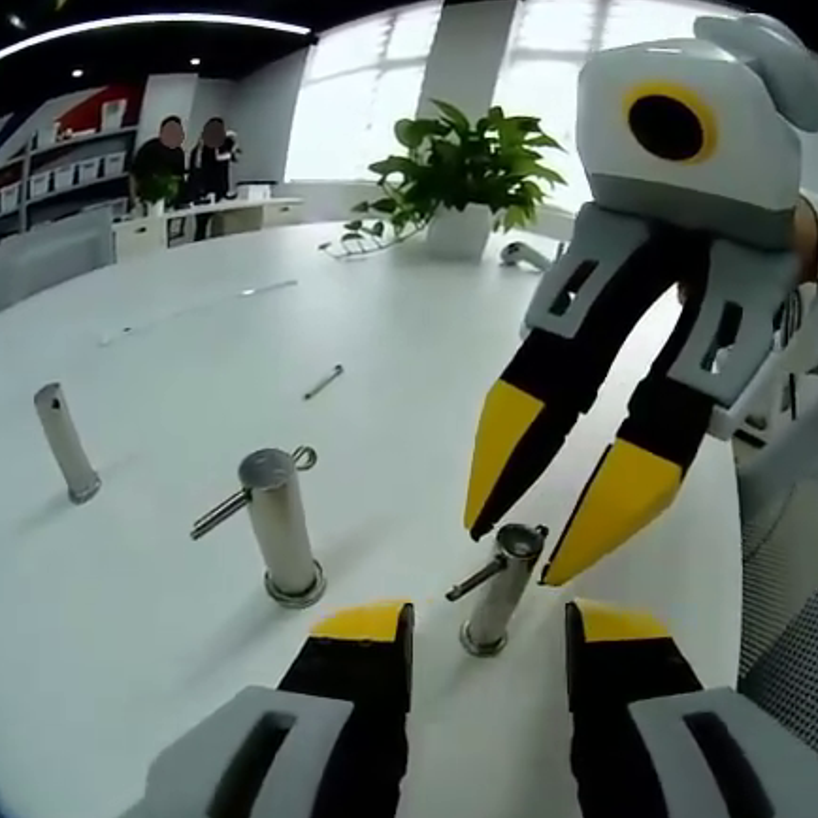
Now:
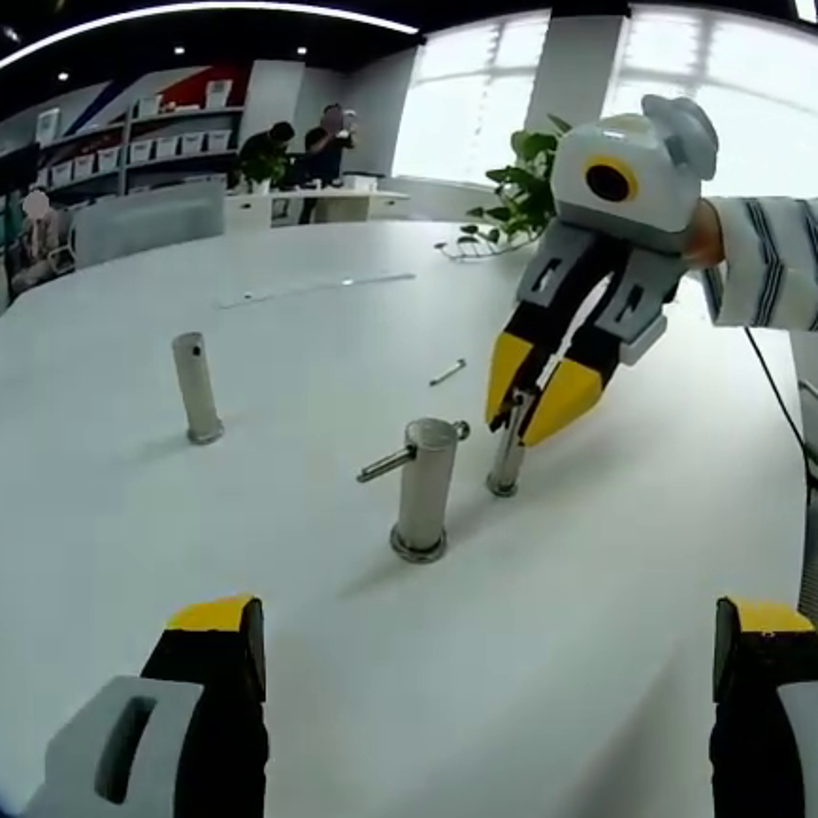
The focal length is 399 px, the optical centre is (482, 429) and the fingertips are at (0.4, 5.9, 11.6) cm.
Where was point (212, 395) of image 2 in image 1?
[82, 448]
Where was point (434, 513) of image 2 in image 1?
[300, 552]
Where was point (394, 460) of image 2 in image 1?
[229, 507]
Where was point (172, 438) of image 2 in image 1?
[55, 497]
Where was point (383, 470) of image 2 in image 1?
[218, 519]
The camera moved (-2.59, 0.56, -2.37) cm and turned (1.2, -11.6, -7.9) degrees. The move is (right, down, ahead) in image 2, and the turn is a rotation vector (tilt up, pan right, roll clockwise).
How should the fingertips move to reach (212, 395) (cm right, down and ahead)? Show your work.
Match in image 1: (82, 448)
Lens distortion: too large to triangulate
Depth by eye ≈ 19.9 cm
Right of the camera ≈ -16.2 cm
Down from the camera ≈ -2.1 cm
From the fingertips = (right, down, depth) - fingertips = (-16.2, -2.1, 19.9) - (0.4, 5.9, 11.6) = (-16.6, -8.0, 8.3) cm
Between the fingers? no
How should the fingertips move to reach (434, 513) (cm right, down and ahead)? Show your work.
Match in image 1: (300, 552)
Lens distortion: too large to triangulate
Depth by eye ≈ 16.1 cm
Right of the camera = (x - centre x) * depth / focal length = (434 - 482) * 16.1 / 399 = -1.9 cm
Down from the camera = (y - centre y) * depth / focal length = (513 - 429) * 16.1 / 399 = 3.4 cm
From the fingertips = (right, down, depth) - fingertips = (-1.9, 3.4, 16.1) - (0.4, 5.9, 11.6) = (-2.3, -2.5, 4.5) cm
Between the fingers? no
